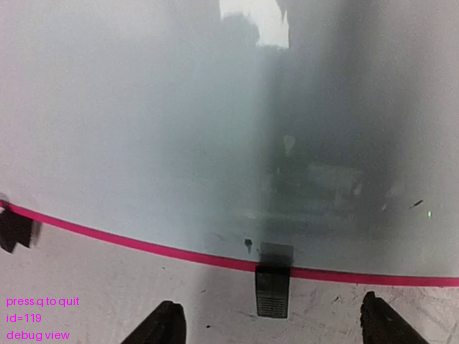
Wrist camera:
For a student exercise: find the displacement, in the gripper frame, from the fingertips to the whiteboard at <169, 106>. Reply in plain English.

Looks like 0.035 m to the left, 0.060 m up and 0.035 m forward.

